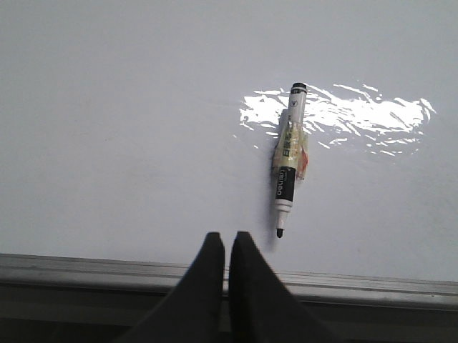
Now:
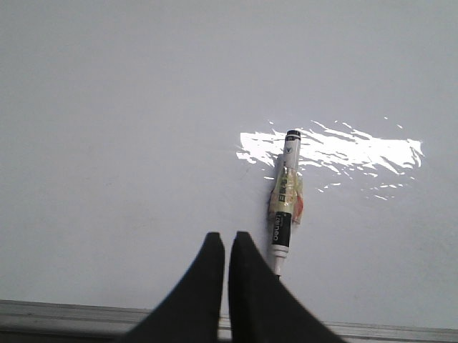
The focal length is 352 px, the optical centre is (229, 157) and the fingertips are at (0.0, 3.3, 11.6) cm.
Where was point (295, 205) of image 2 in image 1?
[299, 160]
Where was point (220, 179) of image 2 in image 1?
[222, 134]
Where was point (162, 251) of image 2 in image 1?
[166, 206]
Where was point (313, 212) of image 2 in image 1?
[317, 167]
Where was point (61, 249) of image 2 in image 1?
[62, 204]
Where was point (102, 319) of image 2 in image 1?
[106, 272]
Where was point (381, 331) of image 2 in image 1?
[383, 283]
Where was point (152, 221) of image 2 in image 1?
[154, 176]
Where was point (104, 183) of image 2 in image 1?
[103, 138]
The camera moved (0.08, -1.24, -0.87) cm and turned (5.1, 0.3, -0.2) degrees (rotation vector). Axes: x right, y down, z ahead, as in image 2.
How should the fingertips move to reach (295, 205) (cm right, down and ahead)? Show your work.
Same point in image 1: (299, 160)
Lens distortion: small
With the camera's turn undone = (299, 160) rotated by (-5.1, -0.3, 0.2) degrees = (297, 192)
Disparity in y = 192 - 205 = -13 px
Pixels from centre = 192 - 157 = 35 px
Depth = (focal length * move down - pixels from centre * move ahead) / disparity = (352 * (-1.24) - 35 * (-0.87)) / (-13) = (-436.48 - (-30.45)) / (-13) = -406.03 / (-13) = 31.2 cm
Right of the camera = (x - centre x) * depth / focal length = (295 - 229) * 31.2 / 352 = 5.8 cm
Down from the camera = (y - centre y) * depth / focal length = (205 - 157) * 31.2 / 352 = 4.3 cm
From the fingertips = (right, down, depth) - fingertips = (5.8, 4.3, 31.2) - (0.0, 3.3, 11.6) = (5.8, 1.0, 19.6) cm
Between the fingers? no
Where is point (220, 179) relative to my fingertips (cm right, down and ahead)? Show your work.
Same point in image 1: (222, 134)
Lens distortion: small, but there's too little parallax to triangulate reliably
Depth by eye ~ 33.3 cm
Right of the camera = (x - centre x) * depth / focal length = (220 - 229) * 33.3 / 352 = -0.9 cm
Down from the camera = (y - centre y) * depth / focal length = (179 - 157) * 33.3 / 352 = 2.1 cm
From the fingertips = (right, down, depth) - fingertips = (-0.9, 2.1, 33.3) - (0.0, 3.3, 11.6) = (-0.9, -1.2, 21.7) cm
Between the fingers? no
